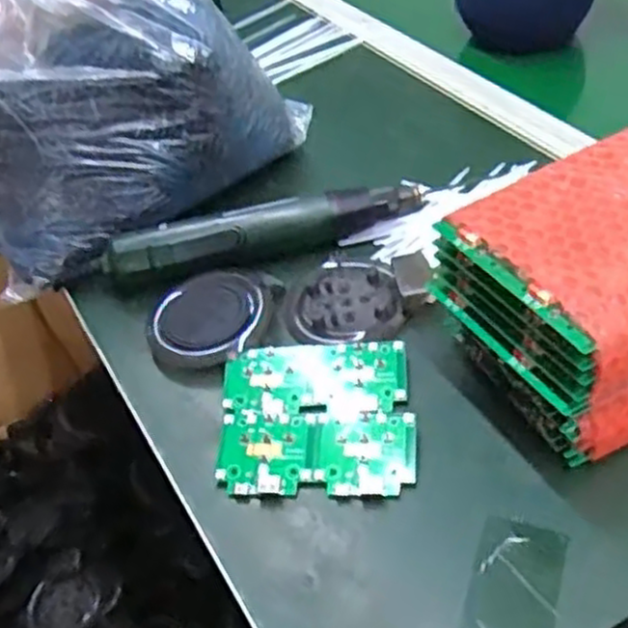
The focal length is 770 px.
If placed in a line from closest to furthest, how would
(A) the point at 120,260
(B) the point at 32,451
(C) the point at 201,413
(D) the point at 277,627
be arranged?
(D) the point at 277,627
(C) the point at 201,413
(A) the point at 120,260
(B) the point at 32,451

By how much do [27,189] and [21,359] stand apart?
15.58 inches

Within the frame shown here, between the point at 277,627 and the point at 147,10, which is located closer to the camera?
the point at 277,627

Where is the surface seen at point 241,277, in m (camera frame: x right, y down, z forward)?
(-0.052, -0.025, 0.557)

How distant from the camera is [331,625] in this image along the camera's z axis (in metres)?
0.384

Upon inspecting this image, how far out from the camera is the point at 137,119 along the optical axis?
578mm

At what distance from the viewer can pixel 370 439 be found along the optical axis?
1.480ft

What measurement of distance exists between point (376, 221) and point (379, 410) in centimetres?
18.3

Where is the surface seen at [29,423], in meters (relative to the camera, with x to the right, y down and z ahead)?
(-0.356, 0.138, 0.959)

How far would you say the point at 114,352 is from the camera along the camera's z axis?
551mm

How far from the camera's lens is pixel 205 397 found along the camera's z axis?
20.18 inches

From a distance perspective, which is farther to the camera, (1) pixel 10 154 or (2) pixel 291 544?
(1) pixel 10 154

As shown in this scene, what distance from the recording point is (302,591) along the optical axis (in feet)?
1.313

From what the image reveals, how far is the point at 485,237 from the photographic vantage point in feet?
1.358

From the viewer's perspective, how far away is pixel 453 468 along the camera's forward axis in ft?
1.432

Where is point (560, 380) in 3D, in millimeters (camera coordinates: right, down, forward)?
(124, 34, 381)

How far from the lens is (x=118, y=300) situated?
0.570 metres

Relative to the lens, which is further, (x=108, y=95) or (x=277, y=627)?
(x=108, y=95)

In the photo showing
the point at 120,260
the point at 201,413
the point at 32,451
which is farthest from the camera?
the point at 32,451

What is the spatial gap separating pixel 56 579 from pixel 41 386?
0.779 feet

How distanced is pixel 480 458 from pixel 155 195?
0.320 metres

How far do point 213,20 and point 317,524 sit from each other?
38.4 cm

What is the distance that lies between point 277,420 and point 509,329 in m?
0.152
